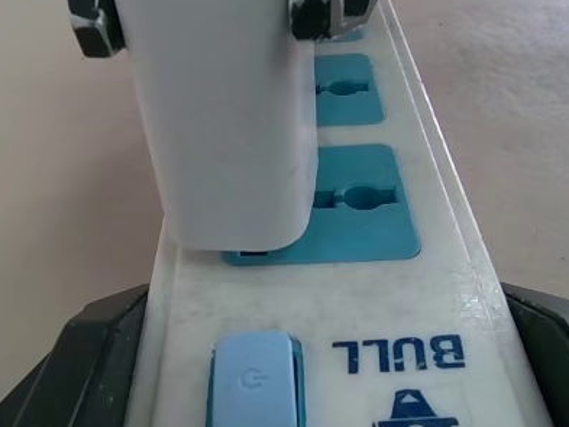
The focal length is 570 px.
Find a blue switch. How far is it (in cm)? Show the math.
Position in the image: (256, 394)
Opposite edges: (210, 397), (297, 397)
Size in the image = 297 - 210 = 87 px
Real size: about 1.1 cm
Distance = focal length * real size / size in the image = 570 * 1.1 / 87 = 7.2 cm
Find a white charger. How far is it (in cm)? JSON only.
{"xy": [217, 70], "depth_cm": 6.6}
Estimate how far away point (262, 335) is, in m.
0.081
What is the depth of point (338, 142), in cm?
11.6
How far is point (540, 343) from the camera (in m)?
0.079
